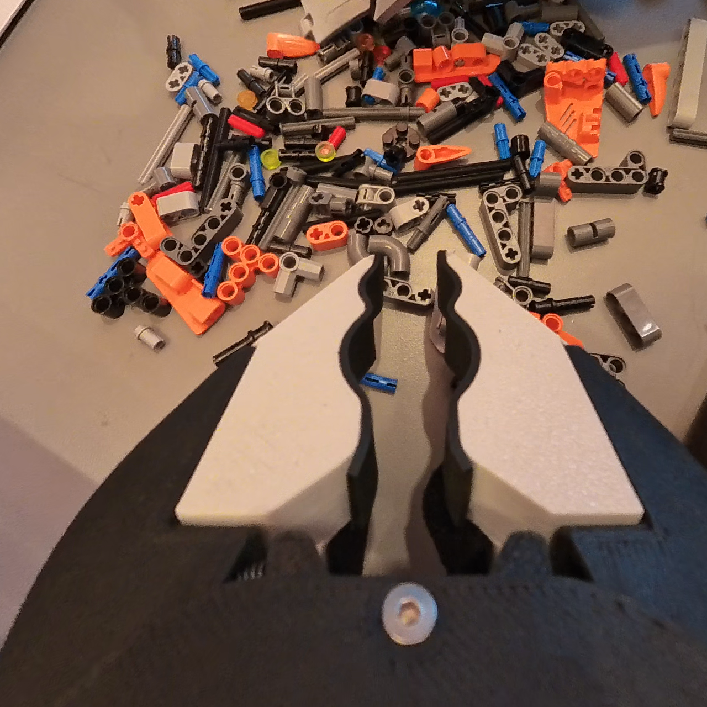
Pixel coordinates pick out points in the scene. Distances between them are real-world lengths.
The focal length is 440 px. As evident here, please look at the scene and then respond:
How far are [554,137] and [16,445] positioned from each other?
232 millimetres

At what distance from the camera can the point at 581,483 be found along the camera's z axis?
65 millimetres

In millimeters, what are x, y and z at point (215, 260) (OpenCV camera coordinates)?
(-50, -36, 173)

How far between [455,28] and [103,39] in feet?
0.526

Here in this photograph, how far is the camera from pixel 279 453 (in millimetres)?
76

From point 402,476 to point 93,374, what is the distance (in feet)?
0.391

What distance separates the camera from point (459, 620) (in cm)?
5.1

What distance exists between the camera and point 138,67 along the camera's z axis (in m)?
0.201

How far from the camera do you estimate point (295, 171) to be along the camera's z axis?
171mm

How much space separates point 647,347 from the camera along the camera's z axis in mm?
152

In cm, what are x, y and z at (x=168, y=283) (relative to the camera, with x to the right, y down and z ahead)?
(-6.7, -2.8, 17.6)

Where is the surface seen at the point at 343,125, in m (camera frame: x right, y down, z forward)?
(-0.003, -0.096, 0.179)

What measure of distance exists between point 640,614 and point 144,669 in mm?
53

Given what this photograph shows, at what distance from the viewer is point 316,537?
2.97 inches

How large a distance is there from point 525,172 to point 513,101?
0.034 metres

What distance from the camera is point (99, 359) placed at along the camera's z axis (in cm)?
18.2

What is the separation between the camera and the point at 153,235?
0.178 metres

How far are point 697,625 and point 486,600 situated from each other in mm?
25
